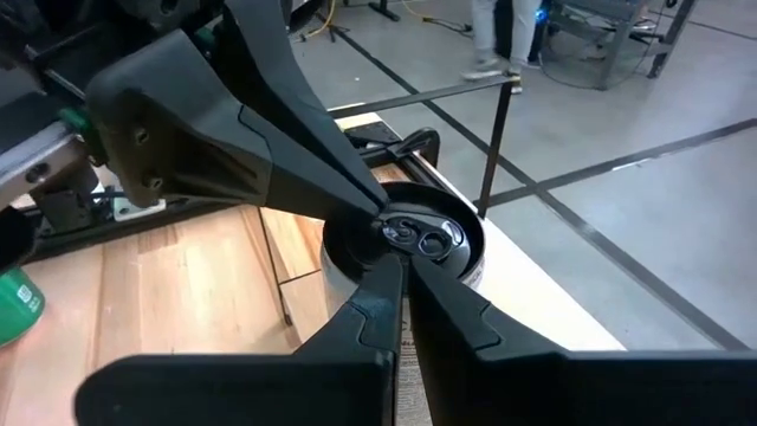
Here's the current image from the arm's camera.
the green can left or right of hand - left
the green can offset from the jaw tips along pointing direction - 17.0 cm
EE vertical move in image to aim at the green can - down
